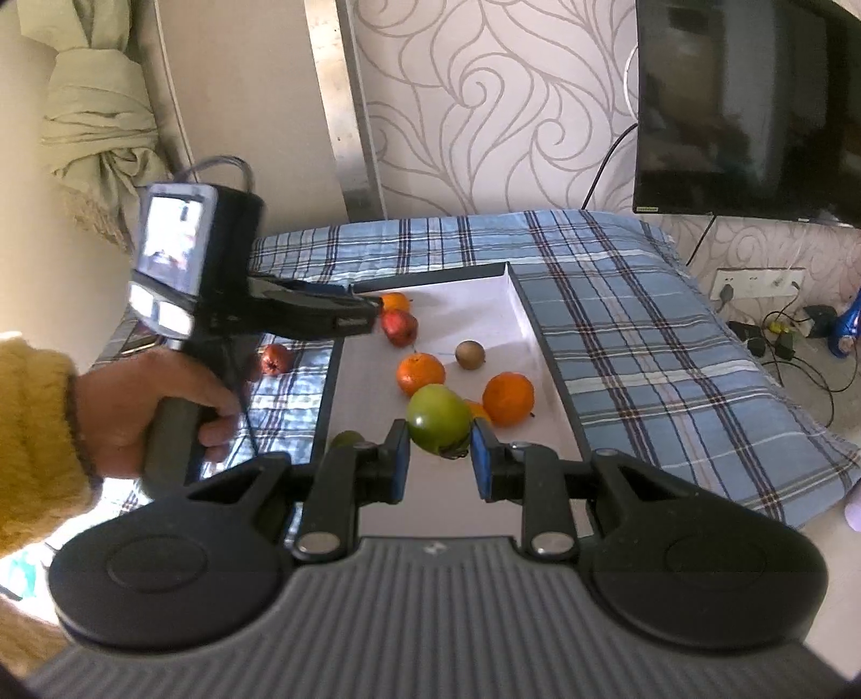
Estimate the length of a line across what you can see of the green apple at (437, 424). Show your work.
True size ≈ 2.5 cm
Edges: (432, 453), (446, 386)
Size in pixels = sqrt((446 - 432)^2 + (453 - 386)^2) = 68 px
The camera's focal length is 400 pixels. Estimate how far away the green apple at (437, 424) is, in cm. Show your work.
Depth = focal length * true size / size in pixels = 400 * 2.5 / 68 = 14.7 cm
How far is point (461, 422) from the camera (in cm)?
14.0
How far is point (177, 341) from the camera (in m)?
0.190
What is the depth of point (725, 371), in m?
0.310
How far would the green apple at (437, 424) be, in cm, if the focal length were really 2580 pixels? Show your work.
Depth = focal length * true size / size in pixels = 2580 * 2.5 / 68 = 94.9 cm
